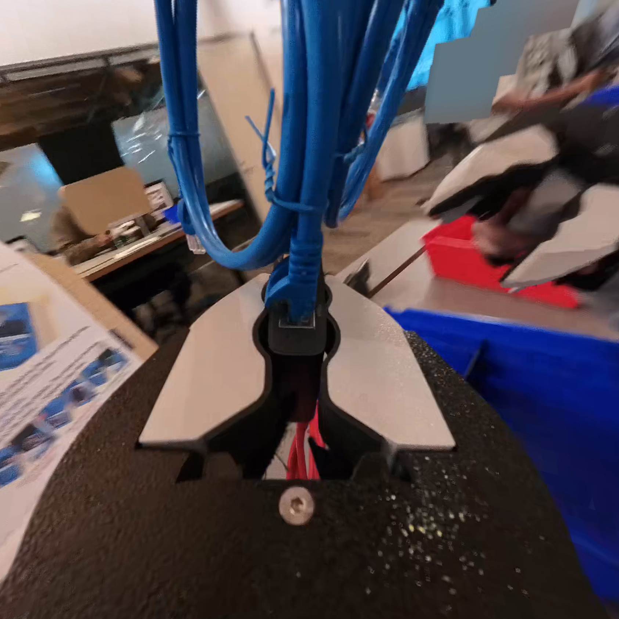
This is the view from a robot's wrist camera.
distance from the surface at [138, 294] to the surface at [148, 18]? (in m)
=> 3.35
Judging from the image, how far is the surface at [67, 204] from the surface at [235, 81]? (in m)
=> 3.54
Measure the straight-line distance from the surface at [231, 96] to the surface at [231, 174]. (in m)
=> 0.96
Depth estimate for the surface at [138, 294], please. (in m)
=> 1.66
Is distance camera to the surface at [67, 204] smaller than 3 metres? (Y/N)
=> Y
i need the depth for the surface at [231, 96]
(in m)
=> 3.74
